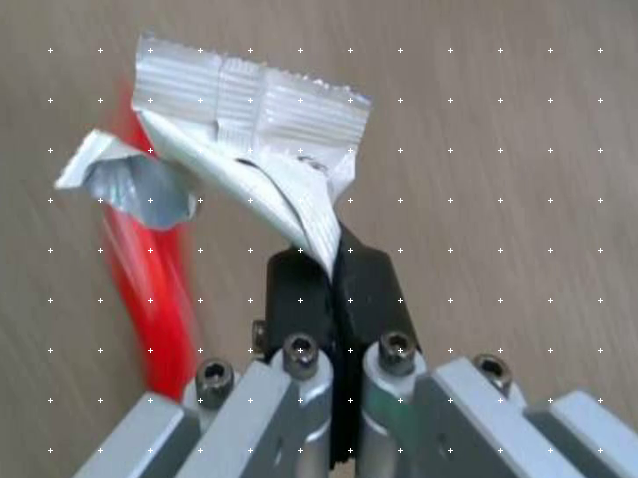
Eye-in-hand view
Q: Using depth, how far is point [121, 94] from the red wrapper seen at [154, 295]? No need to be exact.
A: 22 centimeters.
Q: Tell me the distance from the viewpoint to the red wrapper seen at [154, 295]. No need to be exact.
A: 28 centimeters.
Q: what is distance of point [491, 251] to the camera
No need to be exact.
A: 39 centimeters.
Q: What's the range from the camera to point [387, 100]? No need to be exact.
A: 46 centimeters.
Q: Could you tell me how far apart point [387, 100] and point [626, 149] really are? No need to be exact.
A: 25 centimeters.
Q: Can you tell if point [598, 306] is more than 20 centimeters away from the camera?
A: Yes.
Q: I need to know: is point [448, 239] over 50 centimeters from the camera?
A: No.
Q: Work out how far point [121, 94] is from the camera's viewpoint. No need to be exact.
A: 43 centimeters.
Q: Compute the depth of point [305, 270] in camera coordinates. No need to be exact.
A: 12 centimeters.
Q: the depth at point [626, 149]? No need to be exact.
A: 47 centimeters.
